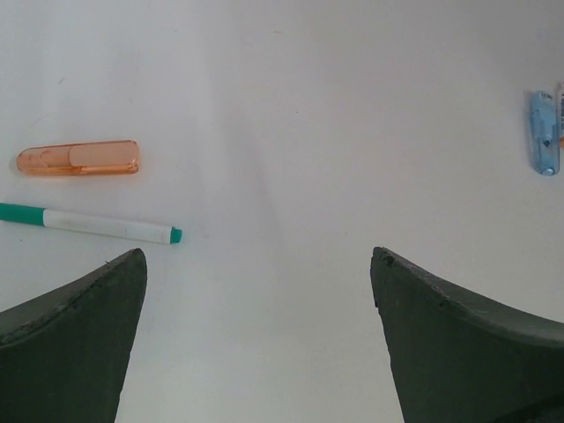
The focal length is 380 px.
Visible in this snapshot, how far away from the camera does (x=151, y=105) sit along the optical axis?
321mm

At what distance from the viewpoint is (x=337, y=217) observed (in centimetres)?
30.6

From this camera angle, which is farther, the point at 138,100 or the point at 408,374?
the point at 138,100

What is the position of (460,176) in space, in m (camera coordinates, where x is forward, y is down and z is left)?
(0.356, -0.032, -0.164)

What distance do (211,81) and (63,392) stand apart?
310 millimetres

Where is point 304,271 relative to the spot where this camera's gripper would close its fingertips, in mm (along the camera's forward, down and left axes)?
(128, 26, -25)

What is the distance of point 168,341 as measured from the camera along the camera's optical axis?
0.768ft

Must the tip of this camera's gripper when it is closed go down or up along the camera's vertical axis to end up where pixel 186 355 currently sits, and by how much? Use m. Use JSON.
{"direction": "down", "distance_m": 0.072}

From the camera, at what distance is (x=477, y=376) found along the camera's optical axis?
78mm

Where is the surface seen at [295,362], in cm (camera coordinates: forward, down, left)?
(24.5, 9.8, -0.9)

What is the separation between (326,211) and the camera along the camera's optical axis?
0.307 meters

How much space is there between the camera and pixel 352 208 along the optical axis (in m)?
0.313

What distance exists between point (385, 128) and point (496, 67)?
199 mm

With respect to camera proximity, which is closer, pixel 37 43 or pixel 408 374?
pixel 408 374

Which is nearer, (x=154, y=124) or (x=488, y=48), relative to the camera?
(x=154, y=124)

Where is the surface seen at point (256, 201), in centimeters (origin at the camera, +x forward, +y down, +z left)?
(29.7, -0.8, 2.0)

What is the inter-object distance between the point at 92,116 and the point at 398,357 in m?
0.292

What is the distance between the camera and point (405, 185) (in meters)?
0.337

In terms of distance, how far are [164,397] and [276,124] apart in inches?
9.14

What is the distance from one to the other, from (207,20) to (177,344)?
0.323m

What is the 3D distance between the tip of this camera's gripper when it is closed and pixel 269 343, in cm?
12.0

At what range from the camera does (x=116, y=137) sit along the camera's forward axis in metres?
0.298

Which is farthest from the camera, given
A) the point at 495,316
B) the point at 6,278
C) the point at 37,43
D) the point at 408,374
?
the point at 37,43

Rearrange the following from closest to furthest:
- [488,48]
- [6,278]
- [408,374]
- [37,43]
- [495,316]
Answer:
[495,316] → [408,374] → [6,278] → [37,43] → [488,48]

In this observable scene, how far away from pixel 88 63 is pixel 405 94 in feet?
1.012

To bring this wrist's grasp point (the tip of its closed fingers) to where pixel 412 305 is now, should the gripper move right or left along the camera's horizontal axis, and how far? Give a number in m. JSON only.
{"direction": "right", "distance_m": 0.047}

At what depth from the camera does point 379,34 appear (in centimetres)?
43.9
